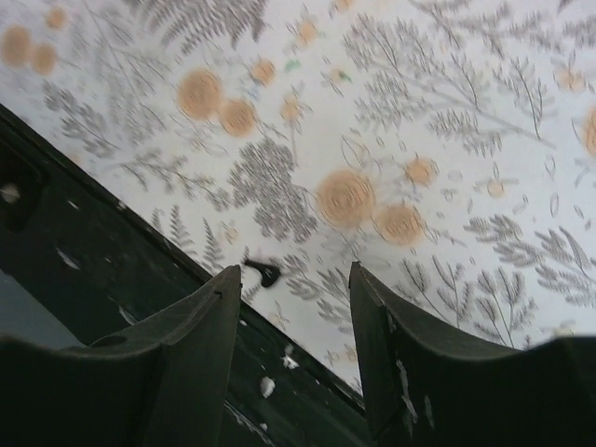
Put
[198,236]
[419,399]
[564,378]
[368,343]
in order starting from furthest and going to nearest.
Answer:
1. [198,236]
2. [368,343]
3. [419,399]
4. [564,378]

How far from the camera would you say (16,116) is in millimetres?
355

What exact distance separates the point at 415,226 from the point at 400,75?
0.340ft

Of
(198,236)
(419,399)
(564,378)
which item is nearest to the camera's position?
(564,378)

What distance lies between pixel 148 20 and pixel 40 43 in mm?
123

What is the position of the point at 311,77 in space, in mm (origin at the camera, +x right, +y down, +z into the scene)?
(10, -110, 267)

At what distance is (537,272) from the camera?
0.226 meters

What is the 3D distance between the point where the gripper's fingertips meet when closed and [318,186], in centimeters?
12.8

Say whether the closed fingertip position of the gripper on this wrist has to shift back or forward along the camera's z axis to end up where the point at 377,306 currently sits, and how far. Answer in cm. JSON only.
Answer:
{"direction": "back", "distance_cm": 5.0}

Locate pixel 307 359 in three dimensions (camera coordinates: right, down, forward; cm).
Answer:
(0.7, 9.9, 27.4)

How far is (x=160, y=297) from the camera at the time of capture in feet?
1.020

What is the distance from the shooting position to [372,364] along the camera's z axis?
10.4 cm

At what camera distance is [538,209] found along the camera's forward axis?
226mm

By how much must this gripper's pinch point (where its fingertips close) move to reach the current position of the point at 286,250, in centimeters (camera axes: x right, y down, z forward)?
(-0.8, -0.2, 12.5)

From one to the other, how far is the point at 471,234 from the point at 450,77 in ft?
0.341

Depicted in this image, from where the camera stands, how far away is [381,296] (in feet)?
0.350

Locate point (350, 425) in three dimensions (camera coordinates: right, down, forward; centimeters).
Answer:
(3.8, 14.4, 26.4)

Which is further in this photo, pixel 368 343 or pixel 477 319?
pixel 477 319

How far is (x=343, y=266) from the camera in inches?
10.32

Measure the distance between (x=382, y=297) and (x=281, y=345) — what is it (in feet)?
0.624

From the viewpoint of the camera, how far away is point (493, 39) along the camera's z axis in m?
0.232

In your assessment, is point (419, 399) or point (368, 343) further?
point (368, 343)

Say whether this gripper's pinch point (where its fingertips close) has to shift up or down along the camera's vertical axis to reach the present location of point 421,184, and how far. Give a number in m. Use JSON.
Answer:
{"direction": "up", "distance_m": 0.048}

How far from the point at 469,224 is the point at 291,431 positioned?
19.9 centimetres

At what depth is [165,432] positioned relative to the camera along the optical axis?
7.1 cm

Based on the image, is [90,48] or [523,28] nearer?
[523,28]

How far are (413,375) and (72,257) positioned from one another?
13.96 inches
